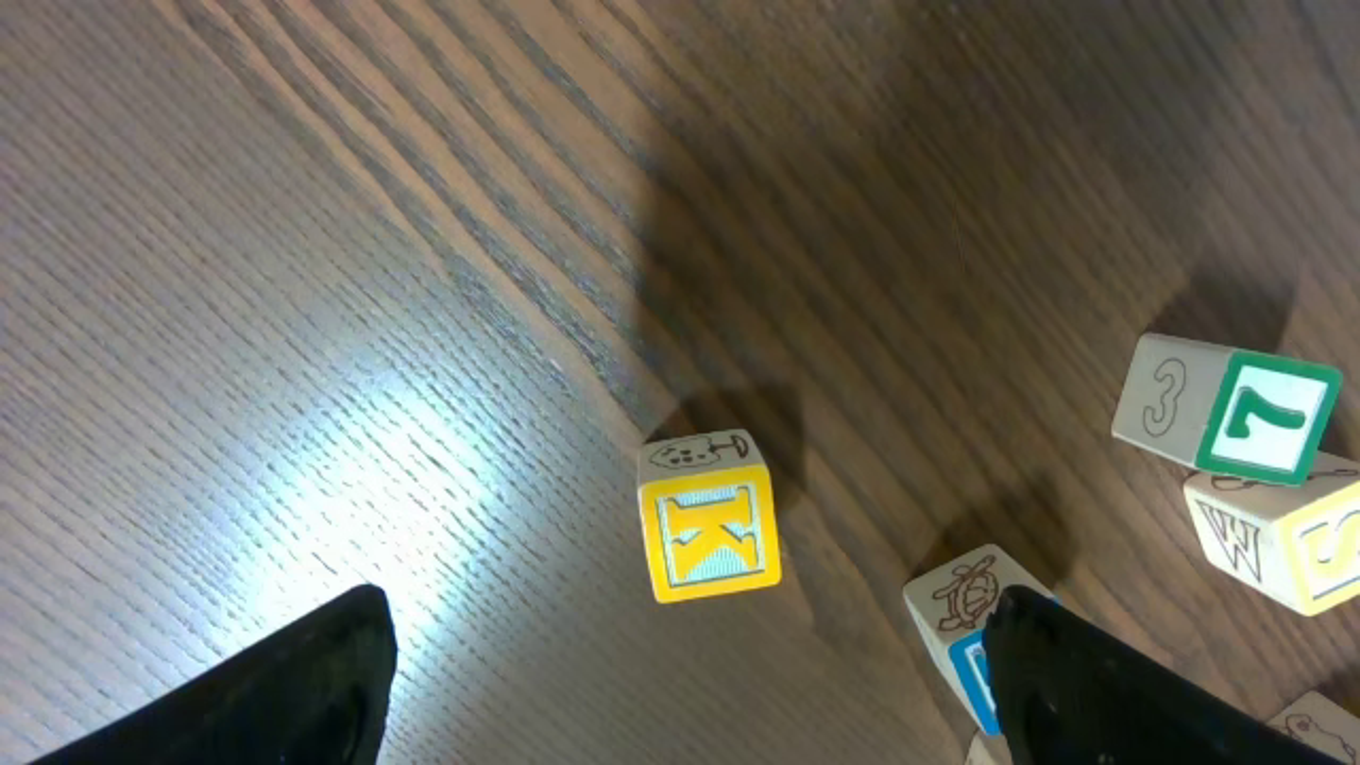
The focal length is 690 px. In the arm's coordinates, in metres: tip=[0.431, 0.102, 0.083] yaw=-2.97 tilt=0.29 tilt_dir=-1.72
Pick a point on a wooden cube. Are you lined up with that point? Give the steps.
Wooden cube: at (706, 498)
Spot straight below the gripper: (655, 487)
Error right in the image ≈ 0.012 m
Error up in the image ≈ -0.002 m
Image right, in the arm's axes = (cos(yaw), sin(yaw)) = (cos(-2.97), sin(-2.97)) = (-0.985, -0.171)
Image up, in the arm's axes = (-sin(yaw), cos(yaw)) = (0.171, -0.985)
Move = error right · image right + error up · image up = 0.012 · (-0.985, -0.171) + (-0.002) · (0.171, -0.985) = (-0.012, 0.000) m
New position = tip + move = (0.431, 0.102) + (-0.012, 0.000) = (0.419, 0.102) m
Length of the move = √((-0.012)² + 0.000²) = 0.012 m
Lined up (within 0.02 m)? 0.012 < 0.02, so yes
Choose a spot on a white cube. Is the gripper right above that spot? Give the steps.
White cube: at (1278, 532)
Spot straight below the gripper: (655, 487)
Error right in the image ≈ 0.154 m
Error up in the image ≈ -0.014 m
Image right, in the arm's axes = (cos(yaw), sin(yaw)) = (cos(-2.97), sin(-2.97)) = (-0.985, -0.171)
Image up, in the arm's axes = (-sin(yaw), cos(yaw)) = (0.171, -0.985)
Move = error right · image right + error up · image up = 0.154 · (-0.985, -0.171) + (-0.014) · (0.171, -0.985) = (-0.154, -0.013) m
New position = tip + move = (0.431, 0.102) + (-0.154, -0.013) = (0.277, 0.089) m
Length of the move = √((-0.154)² + (-0.013)²) = 0.155 m
Lined up (within 0.02 m)? 0.155 ≥ 0.02, so no
